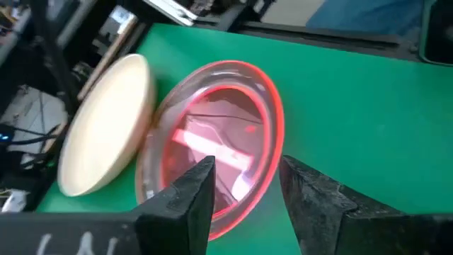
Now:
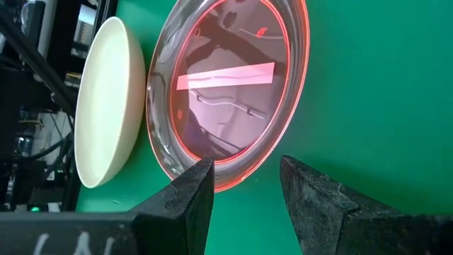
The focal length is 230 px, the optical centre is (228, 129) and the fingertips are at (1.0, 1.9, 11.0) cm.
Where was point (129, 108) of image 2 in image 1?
[131, 141]
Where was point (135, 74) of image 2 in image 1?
[144, 113]
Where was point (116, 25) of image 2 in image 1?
[138, 61]
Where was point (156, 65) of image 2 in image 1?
[161, 119]
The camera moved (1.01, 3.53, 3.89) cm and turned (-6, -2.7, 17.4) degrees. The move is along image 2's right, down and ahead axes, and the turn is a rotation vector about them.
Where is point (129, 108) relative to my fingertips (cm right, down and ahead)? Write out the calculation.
In image 1: (131, 141)
Lens distortion: small
With the camera's turn undone = (131, 141) rotated by (6, 2.7, -17.4) degrees = (148, 143)
Parallax in y = 143 - 108 = 35 px
Pixels from centre = 143 - 129 = 14 px
Depth = (focal length * move down - pixels from centre * move ahead) / parallax = (230 * 3.53 - 14 * 3.89) / 35 = (811.9 - 54.46) / 35 = 757.44 / 35 = 21.6 cm
Right of the camera = (x - centre x) * depth / focal length = (129 - 228) * 21.6 / 230 = -9.3 cm
Down from the camera = (y - centre y) * depth / focal length = (108 - 129) * 21.6 / 230 = -2.0 cm
From the fingertips = (right, down, depth) - fingertips = (-9.3, -2.0, 21.6) - (1.0, 1.9, 11.0) = (-10.3, -3.9, 10.6) cm
Is that point where the fingertips would close? no
